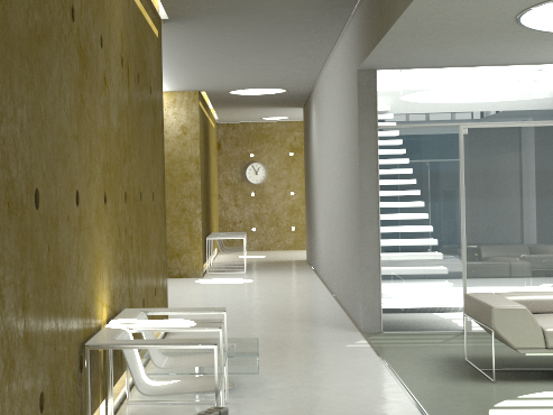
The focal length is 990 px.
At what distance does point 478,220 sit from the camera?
10.4m

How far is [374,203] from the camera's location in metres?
10.4

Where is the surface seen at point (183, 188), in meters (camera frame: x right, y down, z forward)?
(-1.64, -0.33, 17.45)

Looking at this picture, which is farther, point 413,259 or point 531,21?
point 413,259

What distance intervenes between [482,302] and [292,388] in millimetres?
1677

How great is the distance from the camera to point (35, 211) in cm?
426

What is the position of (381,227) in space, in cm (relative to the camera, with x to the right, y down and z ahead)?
(107, 20, 1037)

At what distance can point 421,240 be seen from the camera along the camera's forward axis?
10384 millimetres

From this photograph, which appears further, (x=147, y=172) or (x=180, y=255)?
(x=180, y=255)

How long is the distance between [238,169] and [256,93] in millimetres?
7081

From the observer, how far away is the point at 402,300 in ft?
34.1

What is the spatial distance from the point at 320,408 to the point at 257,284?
934 centimetres

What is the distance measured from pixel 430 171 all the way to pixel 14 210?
7.01 metres

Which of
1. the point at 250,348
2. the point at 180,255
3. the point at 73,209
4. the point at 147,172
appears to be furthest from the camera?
the point at 180,255

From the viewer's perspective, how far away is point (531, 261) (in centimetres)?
1037

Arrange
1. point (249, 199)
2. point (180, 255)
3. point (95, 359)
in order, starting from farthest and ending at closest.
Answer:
point (249, 199)
point (180, 255)
point (95, 359)

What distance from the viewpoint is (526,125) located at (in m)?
10.3

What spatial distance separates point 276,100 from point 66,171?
49.1ft

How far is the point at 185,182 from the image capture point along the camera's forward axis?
17452mm

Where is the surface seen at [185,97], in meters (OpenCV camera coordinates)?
(-1.60, -1.95, 17.44)

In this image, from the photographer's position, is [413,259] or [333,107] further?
[333,107]

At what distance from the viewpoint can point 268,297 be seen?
13966mm

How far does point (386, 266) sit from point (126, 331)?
5.00 m
